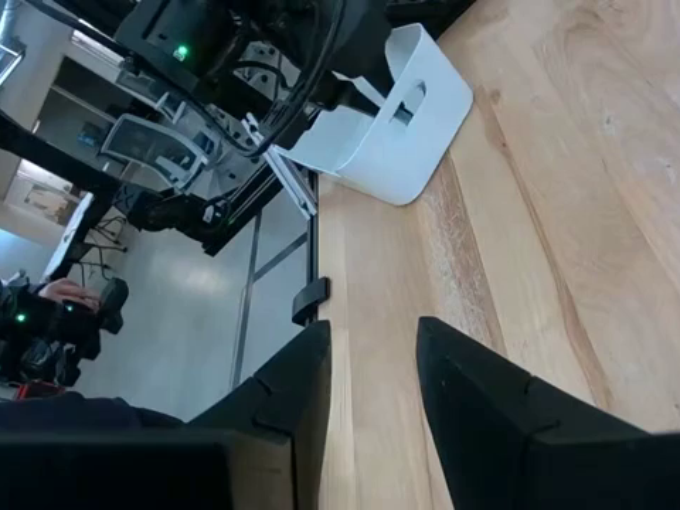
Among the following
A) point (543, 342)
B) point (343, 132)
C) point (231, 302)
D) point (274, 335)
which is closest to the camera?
point (543, 342)

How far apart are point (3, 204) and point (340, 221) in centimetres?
503.1

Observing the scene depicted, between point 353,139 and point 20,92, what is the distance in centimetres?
487.3

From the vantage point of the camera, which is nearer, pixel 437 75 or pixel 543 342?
pixel 543 342

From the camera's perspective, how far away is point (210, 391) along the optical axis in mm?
2439

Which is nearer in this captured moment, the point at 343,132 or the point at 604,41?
the point at 604,41

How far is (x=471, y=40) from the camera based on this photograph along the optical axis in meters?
0.454

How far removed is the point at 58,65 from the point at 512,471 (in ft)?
16.886

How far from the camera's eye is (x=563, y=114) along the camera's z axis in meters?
0.327

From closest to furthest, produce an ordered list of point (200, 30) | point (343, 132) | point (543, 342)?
point (543, 342) < point (200, 30) < point (343, 132)

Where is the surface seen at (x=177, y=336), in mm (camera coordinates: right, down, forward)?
(-1135, 569, 3162)

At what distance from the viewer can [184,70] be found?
1.041ft

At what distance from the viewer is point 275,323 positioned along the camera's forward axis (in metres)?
2.217

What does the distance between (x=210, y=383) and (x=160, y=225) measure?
1.988 metres

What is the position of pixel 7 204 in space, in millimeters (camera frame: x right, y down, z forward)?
(-3202, -484, 4292)

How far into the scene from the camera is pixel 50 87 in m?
4.144

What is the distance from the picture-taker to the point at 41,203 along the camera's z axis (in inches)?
173.81

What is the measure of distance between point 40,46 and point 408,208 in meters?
4.904

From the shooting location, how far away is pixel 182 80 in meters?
0.319

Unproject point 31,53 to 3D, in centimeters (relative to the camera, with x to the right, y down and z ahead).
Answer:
(-278.7, -182.4, 404.0)

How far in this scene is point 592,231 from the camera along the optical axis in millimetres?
273

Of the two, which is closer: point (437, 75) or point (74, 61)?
point (437, 75)

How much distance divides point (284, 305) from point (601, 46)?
2.004 meters
